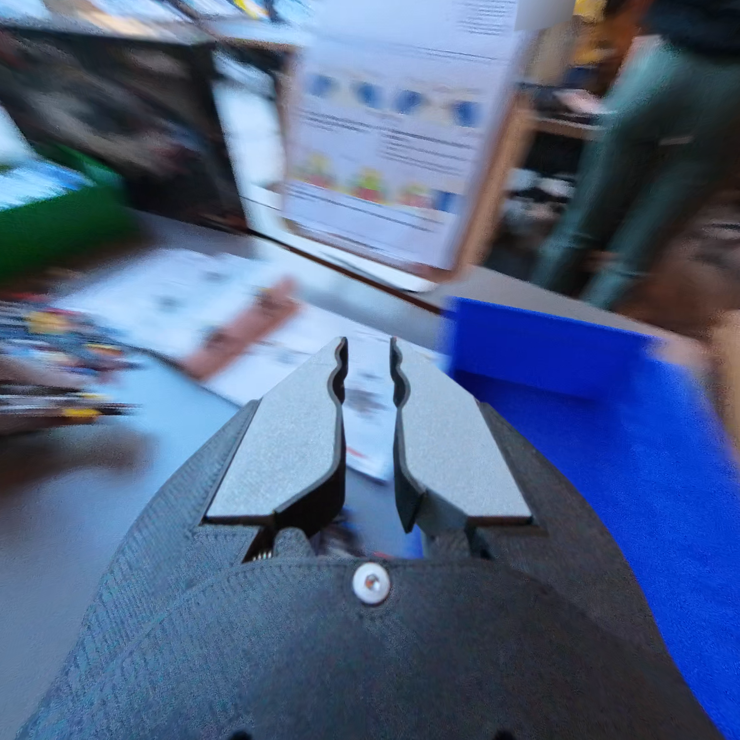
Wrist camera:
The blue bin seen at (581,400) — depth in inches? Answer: Roughly 14.9 inches from the viewpoint.
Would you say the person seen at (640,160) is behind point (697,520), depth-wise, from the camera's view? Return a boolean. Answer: True
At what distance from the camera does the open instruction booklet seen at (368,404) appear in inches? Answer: It's roughly 14.3 inches from the lens.
